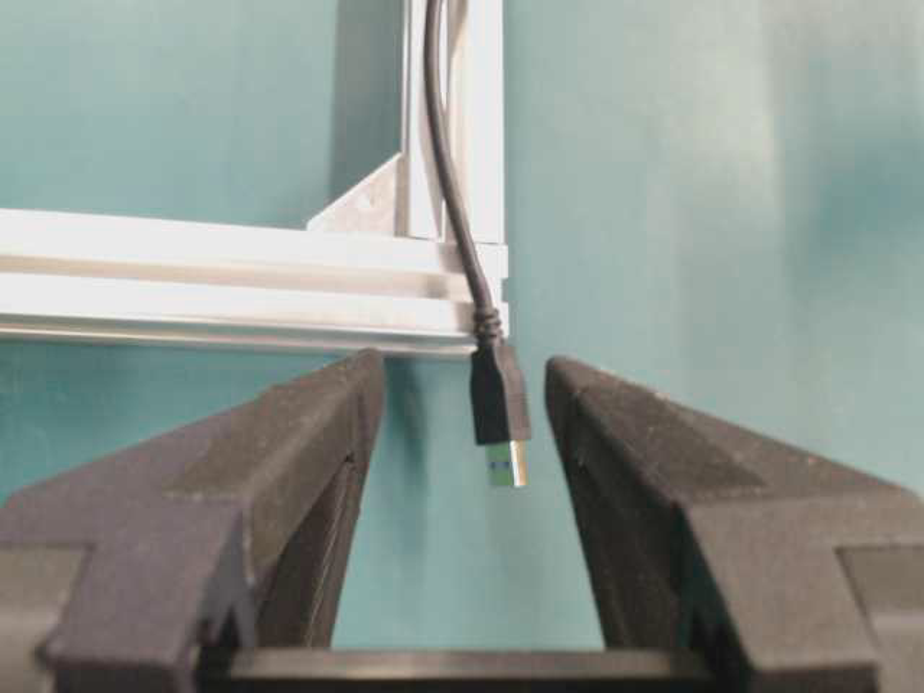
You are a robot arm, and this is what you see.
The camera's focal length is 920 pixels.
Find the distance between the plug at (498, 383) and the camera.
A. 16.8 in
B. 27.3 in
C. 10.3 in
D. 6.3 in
C.
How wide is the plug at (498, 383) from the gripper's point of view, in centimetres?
1.6 cm
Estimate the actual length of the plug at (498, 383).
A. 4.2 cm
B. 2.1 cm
A.
